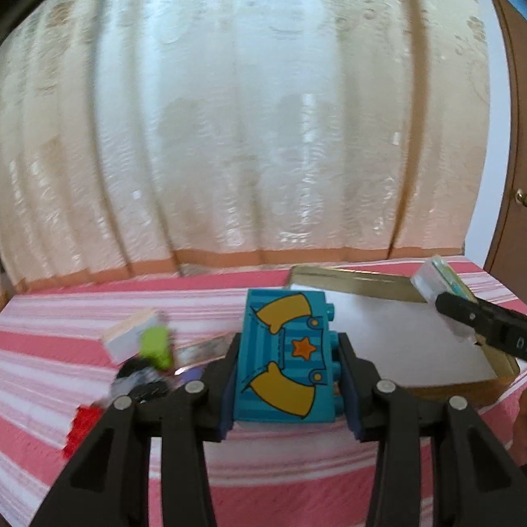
Query: narrower than 60 mm, the toy block at (284, 357)? Format: JSON
Result: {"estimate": true}
Query: Checking: how far is the toy block at (284, 357) from my camera right now (mm)? Format: JSON
Result: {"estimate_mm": 96}
